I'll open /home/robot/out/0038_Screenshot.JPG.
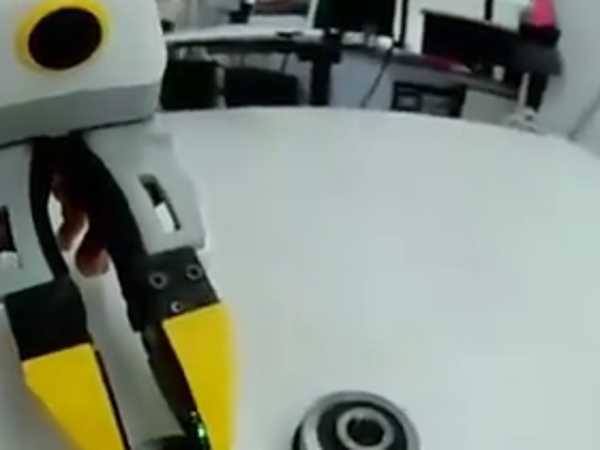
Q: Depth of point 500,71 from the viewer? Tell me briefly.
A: 2285 millimeters, roughly.
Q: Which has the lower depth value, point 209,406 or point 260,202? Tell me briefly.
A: Point 209,406, I think.
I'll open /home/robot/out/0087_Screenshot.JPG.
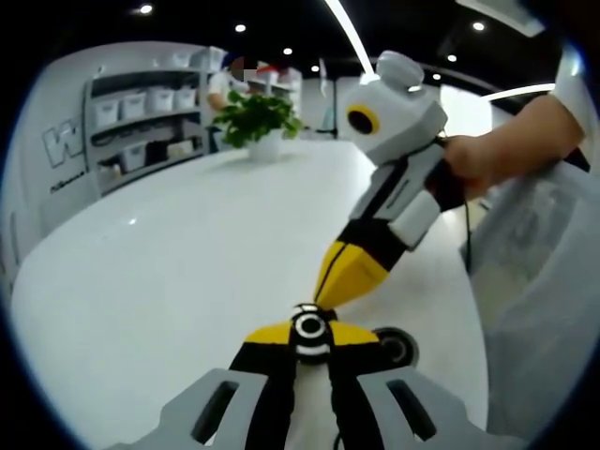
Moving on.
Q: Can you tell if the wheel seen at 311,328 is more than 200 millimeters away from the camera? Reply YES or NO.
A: NO
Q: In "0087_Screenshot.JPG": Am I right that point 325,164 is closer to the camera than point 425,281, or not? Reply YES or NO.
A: NO
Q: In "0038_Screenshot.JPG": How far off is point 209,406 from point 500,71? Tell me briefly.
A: Roughly 2642 millimeters in a straight line.
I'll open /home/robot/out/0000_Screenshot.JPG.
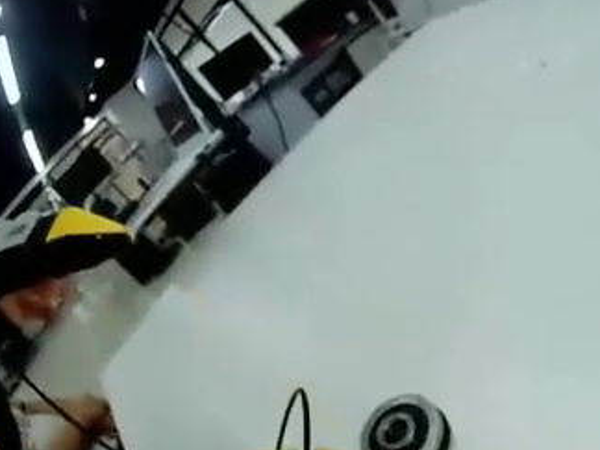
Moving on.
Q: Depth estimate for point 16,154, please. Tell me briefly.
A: 3977 millimeters from the camera.
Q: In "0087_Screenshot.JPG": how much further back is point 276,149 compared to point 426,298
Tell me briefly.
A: 584 millimeters.
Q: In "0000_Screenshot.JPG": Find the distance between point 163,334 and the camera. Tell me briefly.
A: Approximately 467 millimeters.
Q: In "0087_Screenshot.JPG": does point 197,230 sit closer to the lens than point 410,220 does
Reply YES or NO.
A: NO
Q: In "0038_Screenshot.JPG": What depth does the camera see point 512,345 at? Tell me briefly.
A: It's 222 millimeters away.
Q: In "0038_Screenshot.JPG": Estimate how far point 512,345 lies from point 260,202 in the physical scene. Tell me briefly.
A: Roughly 197 millimeters.
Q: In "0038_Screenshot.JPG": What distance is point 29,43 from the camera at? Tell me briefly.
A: About 107 millimeters.
